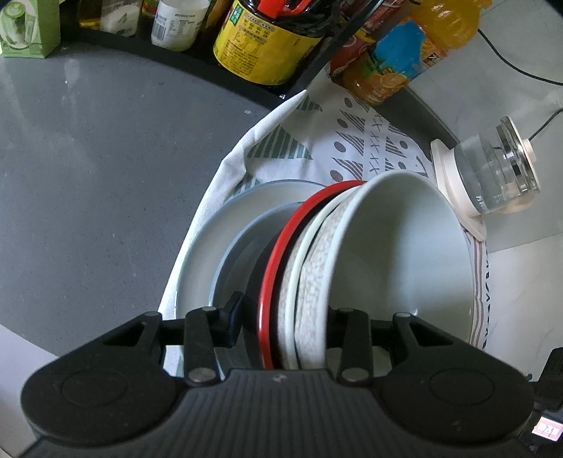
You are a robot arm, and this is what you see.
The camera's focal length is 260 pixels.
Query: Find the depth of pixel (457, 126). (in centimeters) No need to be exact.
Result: Approx. 44 centimeters
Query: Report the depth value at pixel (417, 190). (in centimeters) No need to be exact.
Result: Approx. 14 centimeters
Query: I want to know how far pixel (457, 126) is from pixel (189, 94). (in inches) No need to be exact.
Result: Approx. 21 inches
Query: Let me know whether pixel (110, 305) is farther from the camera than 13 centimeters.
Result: Yes
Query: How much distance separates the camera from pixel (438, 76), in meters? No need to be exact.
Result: Approx. 0.35 meters
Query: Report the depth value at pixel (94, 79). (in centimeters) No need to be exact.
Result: Approx. 19 centimeters
